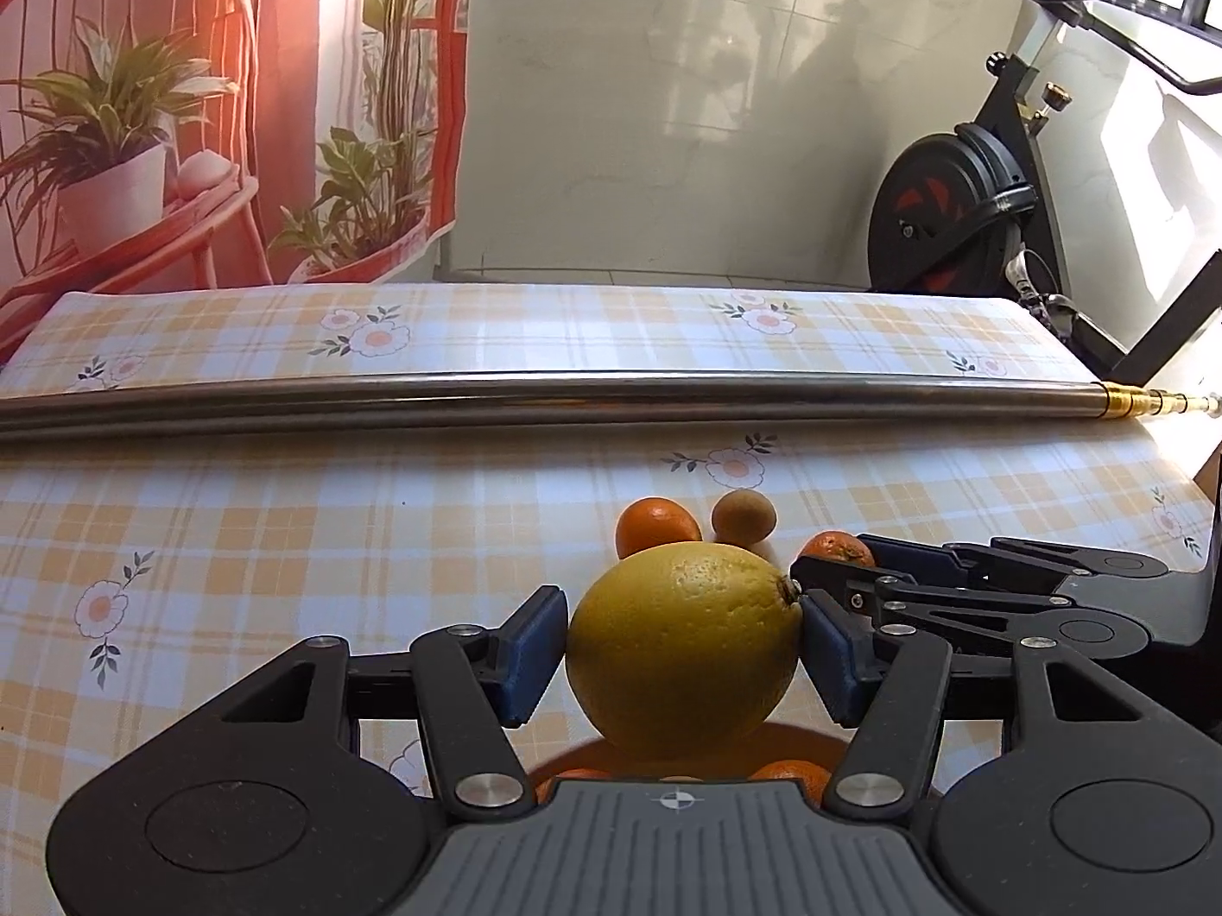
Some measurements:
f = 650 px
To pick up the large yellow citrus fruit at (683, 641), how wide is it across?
approx. 4.9 centimeters
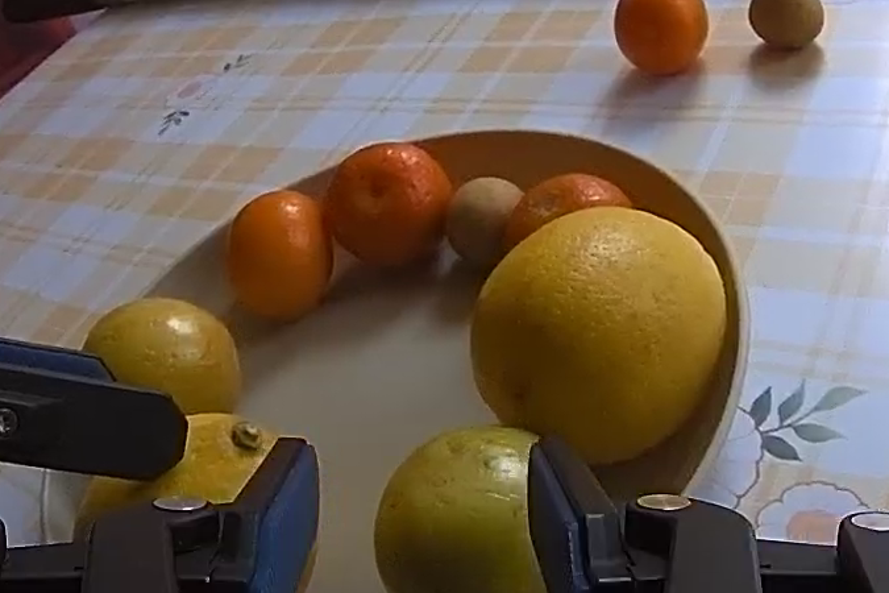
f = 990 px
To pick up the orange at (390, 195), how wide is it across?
approx. 3.8 centimeters
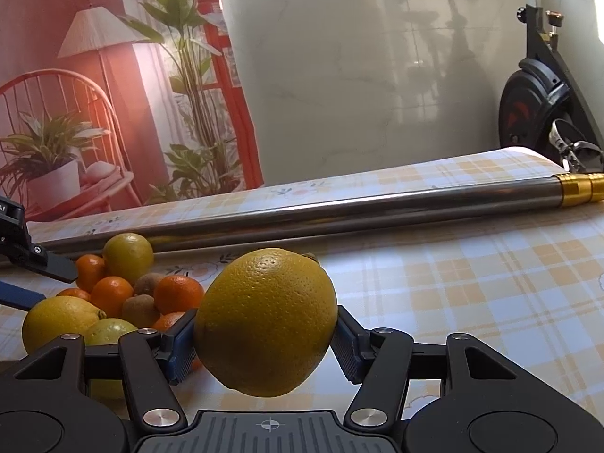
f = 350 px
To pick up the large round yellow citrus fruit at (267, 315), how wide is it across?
approx. 4.4 centimeters
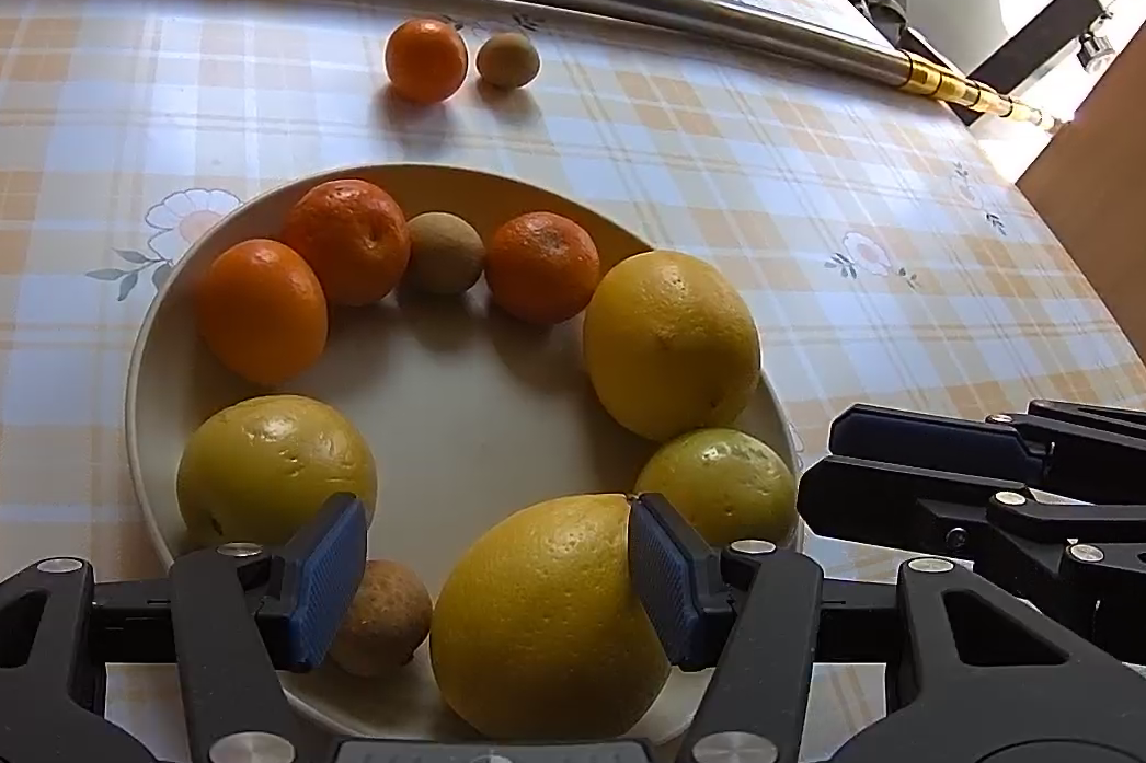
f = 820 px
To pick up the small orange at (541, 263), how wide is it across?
approx. 3.7 centimeters
